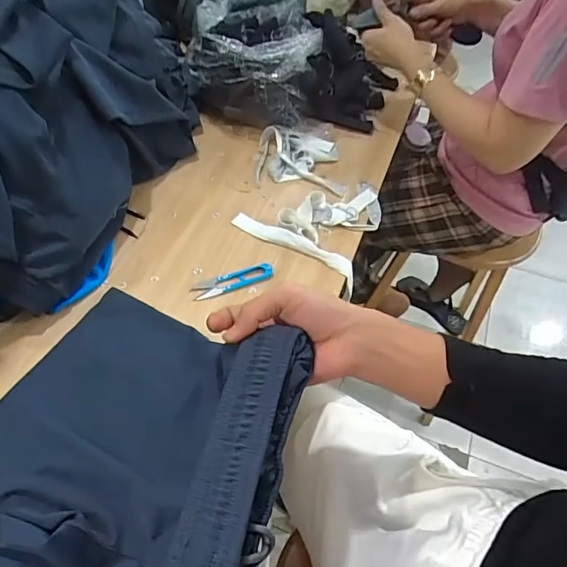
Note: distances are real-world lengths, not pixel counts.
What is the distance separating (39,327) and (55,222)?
0.453ft

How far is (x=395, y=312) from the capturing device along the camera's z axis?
4.096 ft

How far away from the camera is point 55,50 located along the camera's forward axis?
593 mm

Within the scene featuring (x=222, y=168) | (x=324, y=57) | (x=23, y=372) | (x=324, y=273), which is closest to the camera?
(x=23, y=372)

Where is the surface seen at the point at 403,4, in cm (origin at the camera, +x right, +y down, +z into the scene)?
(19.6, -46.5, 85.0)

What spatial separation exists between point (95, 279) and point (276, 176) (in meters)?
0.351

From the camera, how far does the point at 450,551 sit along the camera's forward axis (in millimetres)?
389

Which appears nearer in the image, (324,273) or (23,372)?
(23,372)

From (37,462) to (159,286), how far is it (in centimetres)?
27.7

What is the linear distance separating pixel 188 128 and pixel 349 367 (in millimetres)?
570

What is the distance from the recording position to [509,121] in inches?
28.02

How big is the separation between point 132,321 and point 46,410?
15.1cm

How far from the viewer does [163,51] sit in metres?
0.794

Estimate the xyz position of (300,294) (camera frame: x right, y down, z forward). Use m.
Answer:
(0.013, 0.011, 0.396)

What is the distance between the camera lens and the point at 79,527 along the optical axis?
15.90 inches

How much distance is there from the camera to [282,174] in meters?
0.804

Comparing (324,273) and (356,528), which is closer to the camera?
(356,528)

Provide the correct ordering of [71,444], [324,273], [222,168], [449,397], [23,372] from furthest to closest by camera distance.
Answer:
[222,168]
[324,273]
[23,372]
[71,444]
[449,397]

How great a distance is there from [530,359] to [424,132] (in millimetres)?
764

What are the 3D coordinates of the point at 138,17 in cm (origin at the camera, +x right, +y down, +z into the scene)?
(-22.6, -40.6, 73.2)

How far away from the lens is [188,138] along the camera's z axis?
2.661 ft

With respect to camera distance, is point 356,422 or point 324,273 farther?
point 324,273

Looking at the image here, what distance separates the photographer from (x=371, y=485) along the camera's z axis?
0.506 meters
